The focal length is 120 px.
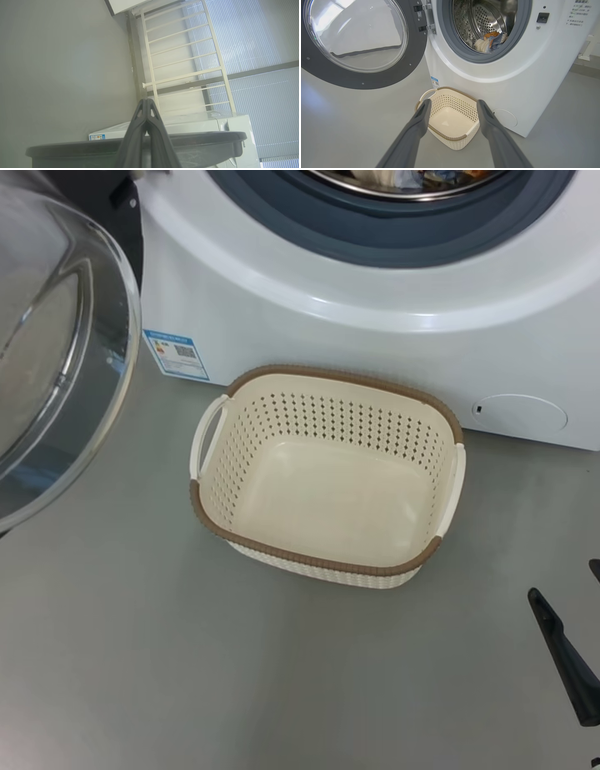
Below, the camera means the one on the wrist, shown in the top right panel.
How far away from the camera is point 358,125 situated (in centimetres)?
61.2

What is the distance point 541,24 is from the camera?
254 millimetres

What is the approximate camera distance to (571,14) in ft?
0.665

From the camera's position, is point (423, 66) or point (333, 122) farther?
point (423, 66)

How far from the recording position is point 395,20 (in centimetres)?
38.6

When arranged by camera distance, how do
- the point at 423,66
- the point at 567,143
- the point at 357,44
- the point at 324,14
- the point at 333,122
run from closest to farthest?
the point at 324,14 → the point at 357,44 → the point at 567,143 → the point at 333,122 → the point at 423,66

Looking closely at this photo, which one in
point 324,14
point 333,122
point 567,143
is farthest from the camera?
point 333,122

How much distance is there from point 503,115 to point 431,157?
0.327 metres

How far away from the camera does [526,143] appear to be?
444 mm

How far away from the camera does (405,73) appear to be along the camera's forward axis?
504mm

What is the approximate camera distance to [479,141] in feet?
1.549

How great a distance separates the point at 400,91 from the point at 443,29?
0.556 m

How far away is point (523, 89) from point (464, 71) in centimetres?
23.4

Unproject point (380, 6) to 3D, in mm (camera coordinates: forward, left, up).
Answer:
(339, 211, 232)

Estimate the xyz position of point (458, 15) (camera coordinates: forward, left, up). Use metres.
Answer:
(0.503, -0.039, 0.300)

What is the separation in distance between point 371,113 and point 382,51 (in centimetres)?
45.8

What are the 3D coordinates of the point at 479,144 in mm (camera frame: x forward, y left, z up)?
(463, -117, -249)

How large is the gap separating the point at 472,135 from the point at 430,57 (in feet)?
1.348

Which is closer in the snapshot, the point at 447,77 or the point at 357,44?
the point at 357,44

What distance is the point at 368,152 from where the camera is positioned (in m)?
0.481

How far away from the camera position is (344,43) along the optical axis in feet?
1.123

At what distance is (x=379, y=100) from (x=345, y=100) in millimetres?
284

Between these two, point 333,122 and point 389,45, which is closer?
point 389,45
